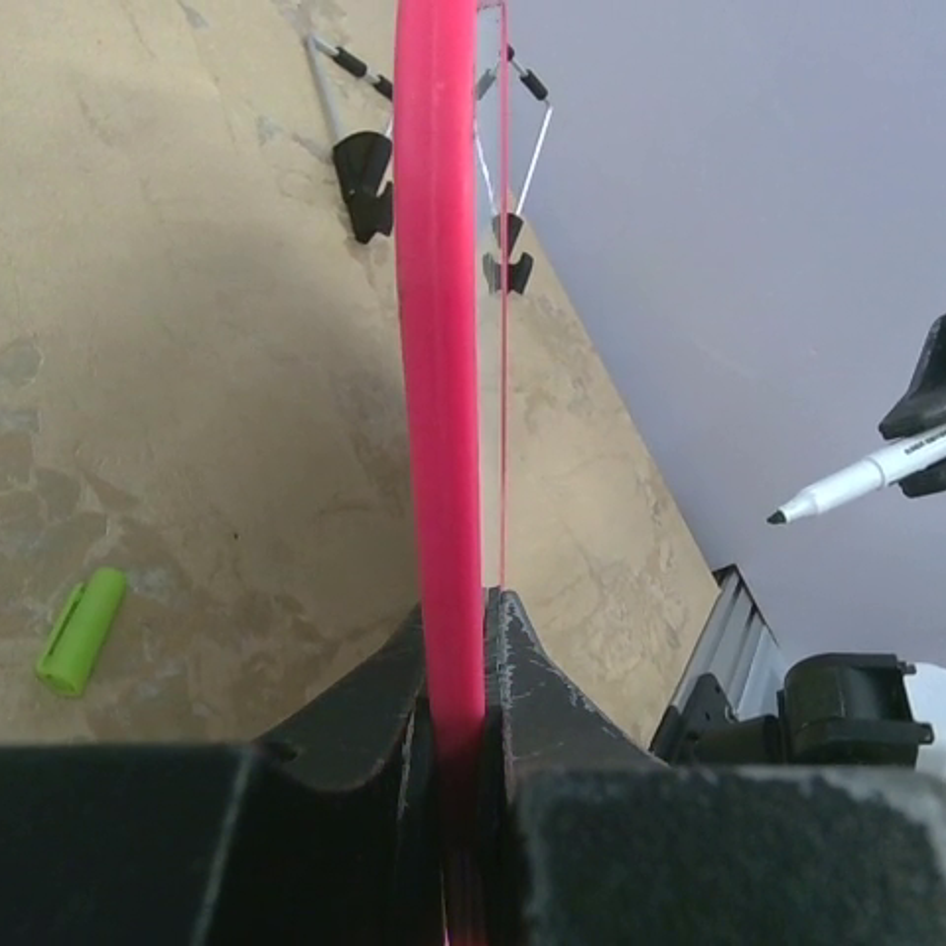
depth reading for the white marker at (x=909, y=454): 19.8 cm.
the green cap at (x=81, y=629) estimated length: 4.1 cm.
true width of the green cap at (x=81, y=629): 1.5 cm.
